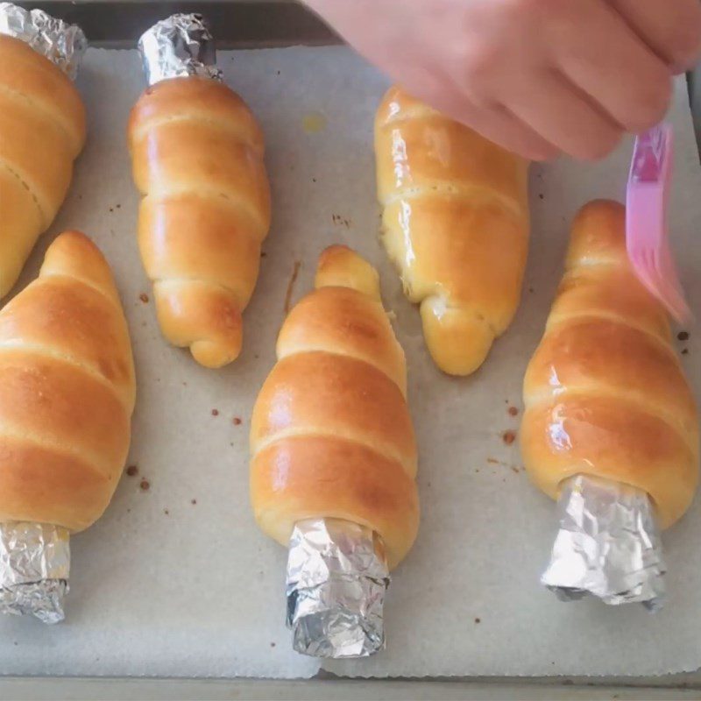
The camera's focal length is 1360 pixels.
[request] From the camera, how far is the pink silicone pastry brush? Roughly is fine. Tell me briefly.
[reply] About 55 cm from the camera.
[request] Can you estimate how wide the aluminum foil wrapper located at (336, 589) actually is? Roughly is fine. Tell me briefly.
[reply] roughly 4 cm
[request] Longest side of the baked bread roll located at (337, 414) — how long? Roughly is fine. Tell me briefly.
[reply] Probably 11 cm.
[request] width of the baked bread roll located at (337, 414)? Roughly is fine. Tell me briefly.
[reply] Around 6 cm, I'd say.
